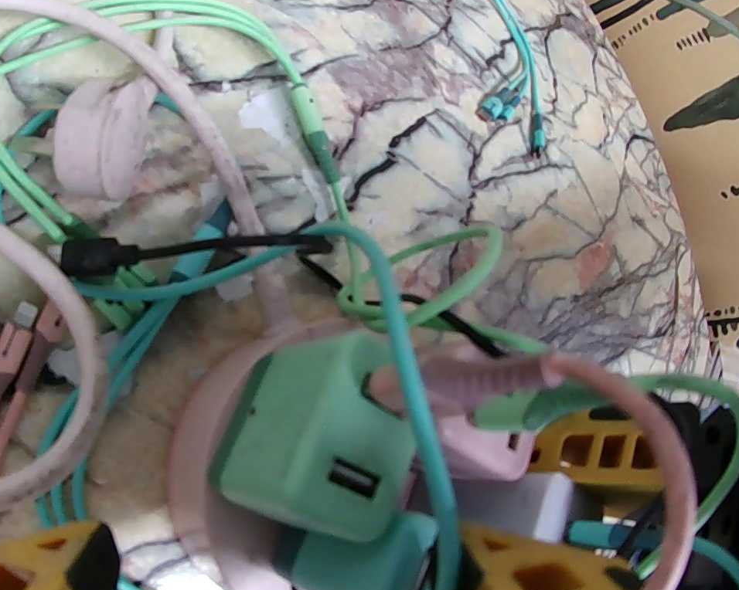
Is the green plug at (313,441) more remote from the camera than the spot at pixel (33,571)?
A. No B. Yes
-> B
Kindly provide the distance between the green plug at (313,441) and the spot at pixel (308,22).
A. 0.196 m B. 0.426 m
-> A
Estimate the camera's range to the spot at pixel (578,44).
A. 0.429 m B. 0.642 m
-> A
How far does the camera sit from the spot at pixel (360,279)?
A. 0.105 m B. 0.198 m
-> B
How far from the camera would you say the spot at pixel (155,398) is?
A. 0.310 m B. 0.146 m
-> B
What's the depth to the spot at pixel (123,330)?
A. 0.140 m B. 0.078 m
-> A
